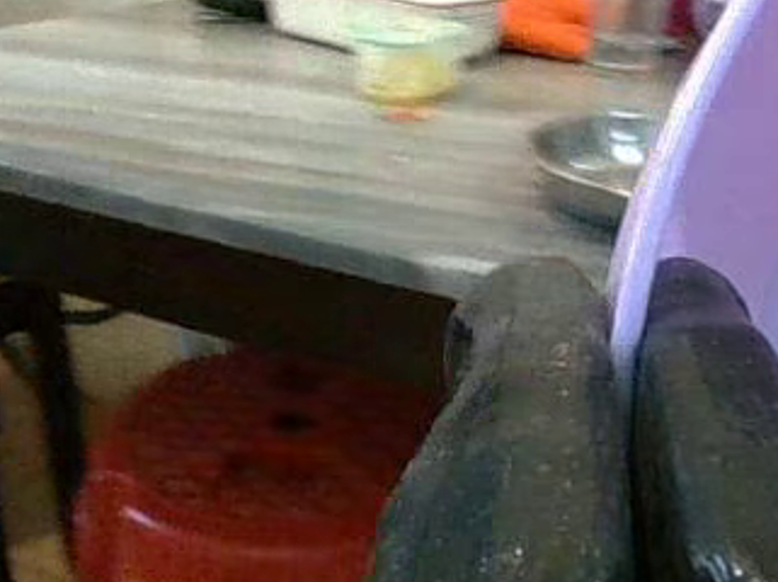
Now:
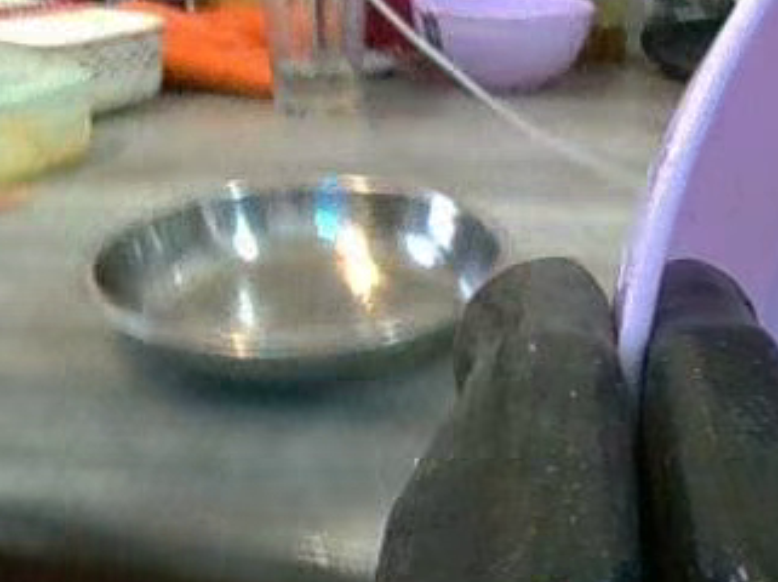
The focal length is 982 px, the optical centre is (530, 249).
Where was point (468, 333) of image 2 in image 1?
on the gripper
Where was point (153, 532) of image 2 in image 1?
hidden
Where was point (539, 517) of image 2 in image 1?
on the gripper
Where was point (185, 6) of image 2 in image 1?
out of view
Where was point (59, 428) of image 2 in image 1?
[526, 246]
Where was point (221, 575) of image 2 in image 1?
hidden
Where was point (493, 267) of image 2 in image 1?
out of view
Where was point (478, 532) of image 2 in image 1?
on the gripper
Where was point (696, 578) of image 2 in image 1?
on the gripper
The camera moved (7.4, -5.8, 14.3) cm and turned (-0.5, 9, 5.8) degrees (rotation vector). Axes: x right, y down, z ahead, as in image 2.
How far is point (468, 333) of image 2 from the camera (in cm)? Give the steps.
In image 1: it moves with the camera, so can't triangulate
Depth ≈ 8.1 cm
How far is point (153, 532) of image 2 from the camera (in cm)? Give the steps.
In image 1: hidden, so can't triangulate
Depth ≈ 26.5 cm
